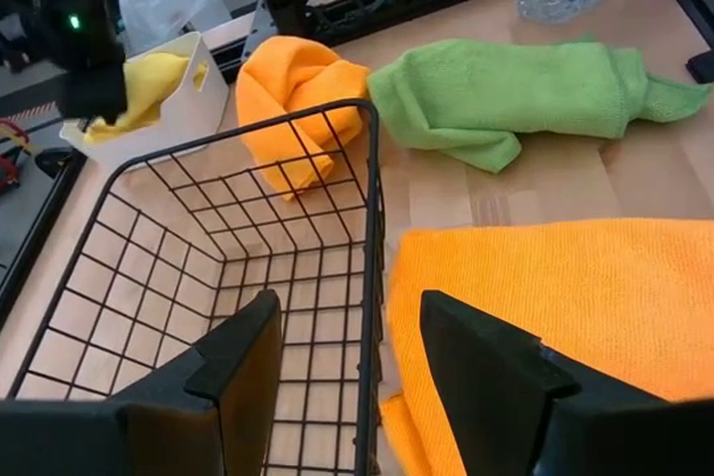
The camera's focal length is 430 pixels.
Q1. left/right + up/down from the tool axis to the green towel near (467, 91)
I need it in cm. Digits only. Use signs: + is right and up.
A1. 10.9, 5.2

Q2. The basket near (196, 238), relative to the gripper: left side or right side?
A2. left

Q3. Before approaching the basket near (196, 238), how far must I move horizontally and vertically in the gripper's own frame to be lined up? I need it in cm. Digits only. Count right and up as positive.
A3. -13.1, -9.5

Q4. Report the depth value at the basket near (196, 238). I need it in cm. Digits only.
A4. 45.2

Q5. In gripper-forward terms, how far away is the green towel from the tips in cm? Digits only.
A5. 25.1

